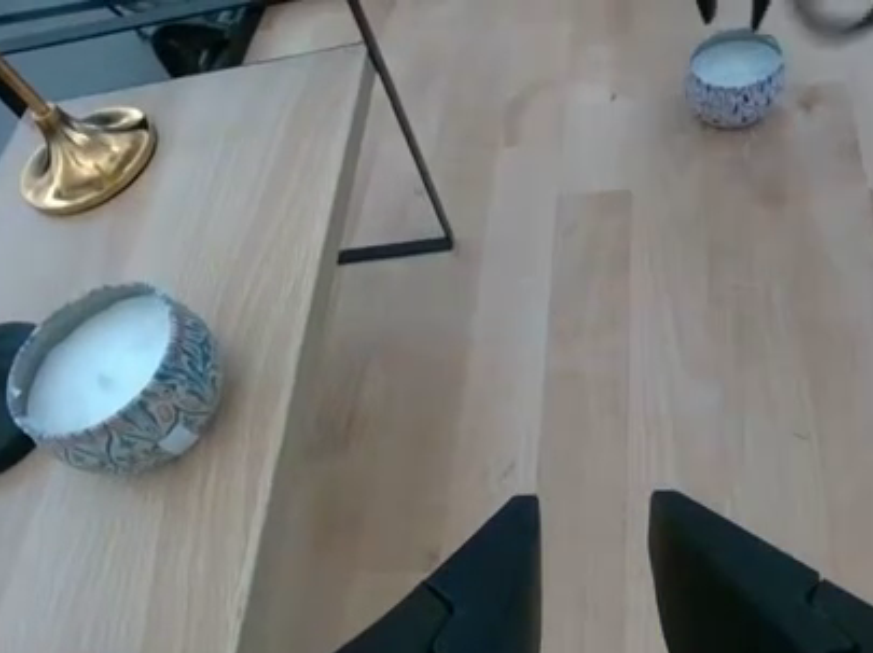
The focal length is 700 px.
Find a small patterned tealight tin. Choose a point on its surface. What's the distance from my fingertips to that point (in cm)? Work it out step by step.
Where the fingertips would meet: at (588, 517), depth ≈ 11.0 cm
Small patterned tealight tin: at (113, 395), depth ≈ 20.9 cm
Ahead = object depth − fingertip depth = 20.9 − 11.0 = 9.9 cm
Right of the fingertips ≈ -13.4 cm
Down from the fingertips ≈ -1.9 cm
Total distance = √(ahead² + right² + down²) = √(9.9² + (-13.4)² + (-1.9)²) = 16.8 cm
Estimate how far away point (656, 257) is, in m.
0.418
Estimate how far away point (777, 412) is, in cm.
35.3
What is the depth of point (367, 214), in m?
0.491
